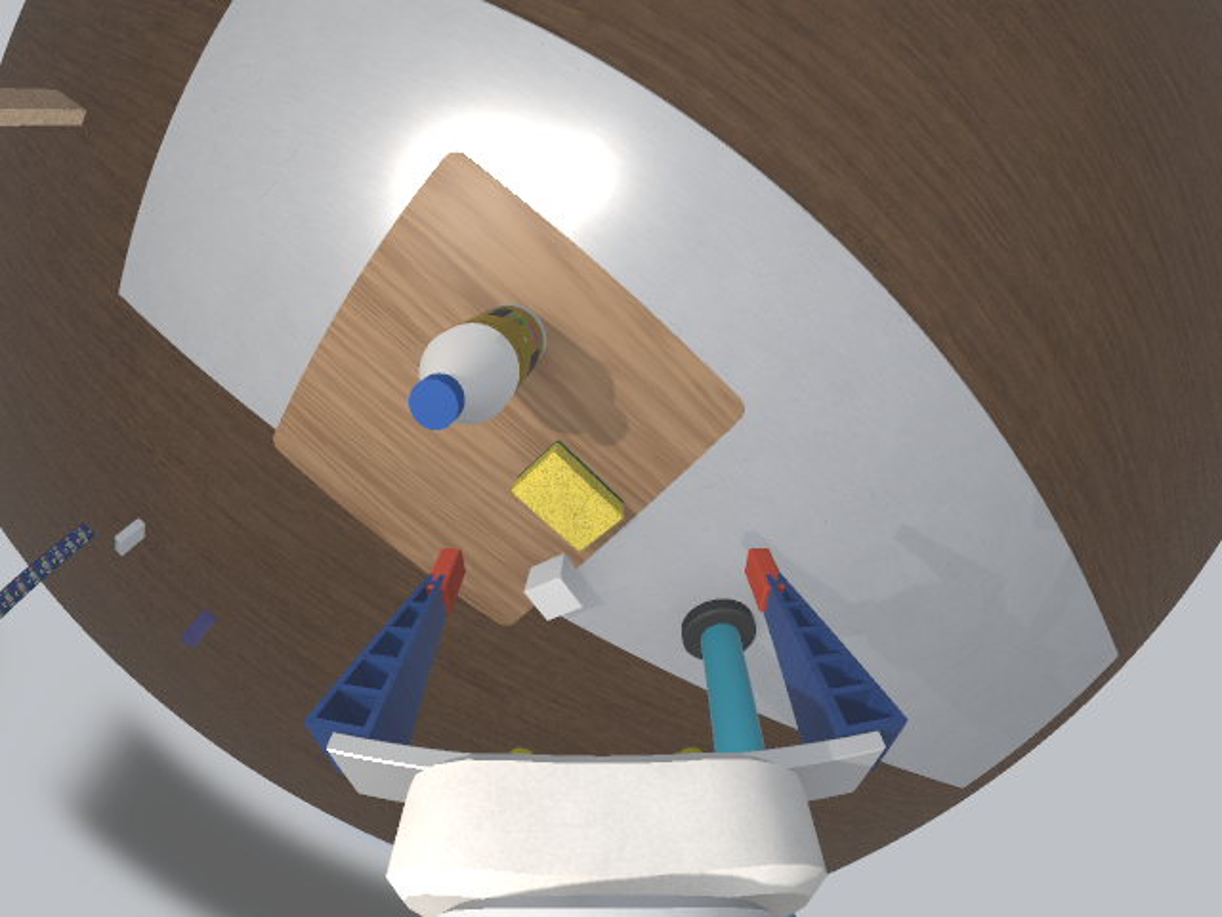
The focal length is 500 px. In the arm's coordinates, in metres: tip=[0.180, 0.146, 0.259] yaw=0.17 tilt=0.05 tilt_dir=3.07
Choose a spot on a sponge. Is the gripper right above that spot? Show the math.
Sponge: pixel (568, 497)
Spot straight below the gripper: (620, 369)
Gap right in the image ≈ -0.047 m
Gap up in the image ≈ -0.115 m
Image right, in the arm's axes = (cos(yaw), sin(yaw)) = (cos(0.17), sin(0.17)) = (0.986, 0.169)
Image up, in the arm's axes = (-sin(yaw), cos(yaw)) = (-0.169, 0.986)
Move = gap right · image right + gap up · image up = -0.047 · (0.986, 0.169) + (-0.115) · (-0.169, 0.986) = (-0.027, -0.121) m
Target = tip + move = (0.180, 0.146) + (-0.027, -0.121) = (0.153, 0.025) m
Length of the move = √((-0.027)² + (-0.121)²) = 0.124 m
Lined up (within 0.02 m)? 0.124 ≥ 0.02, so no
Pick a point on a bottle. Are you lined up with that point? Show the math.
Bottle: pixel (476, 367)
Spot straight below the gripper: (620, 369)
Gap right in the image ≈ -0.084 m
Gap up in the image ≈ 0.042 m
Image right, in the arm's axes = (cos(yaw), sin(yaw)) = (cos(0.17), sin(0.17)) = (0.986, 0.169)
Image up, in the arm's axes = (-sin(yaw), cos(yaw)) = (-0.169, 0.986)
Move = gap right · image right + gap up · image up = -0.084 · (0.986, 0.169) + 0.042 · (-0.169, 0.986) = (-0.090, 0.027) m
Target = tip + move = (0.180, 0.146) + (-0.090, 0.027) = (0.090, 0.173) m
Length of the move = √((-0.090)² + 0.027²) = 0.094 m
Lined up (within 0.02 m)? 0.094 ≥ 0.02, so no
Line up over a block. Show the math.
Block: pixel (556, 587)
Spot straight below the gripper: (620, 369)
Gap right in the image ≈ -0.062 m
Gap up in the image ≈ -0.214 m
Image right, in the arm's axes = (cos(yaw), sin(yaw)) = (cos(0.17), sin(0.17)) = (0.986, 0.169)
Image up, in the arm's axes = (-sin(yaw), cos(yaw)) = (-0.169, 0.986)
Move = gap right · image right + gap up · image up = -0.062 · (0.986, 0.169) + (-0.214) · (-0.169, 0.986) = (-0.025, -0.221) m
Target = tip + move = (0.180, 0.146) + (-0.025, -0.221) = (0.155, -0.075) m
Length of the move = √((-0.025)² + (-0.221)²) = 0.222 m
Lined up to begin with (within 0.02 m)? 0.222 ≥ 0.02, so no
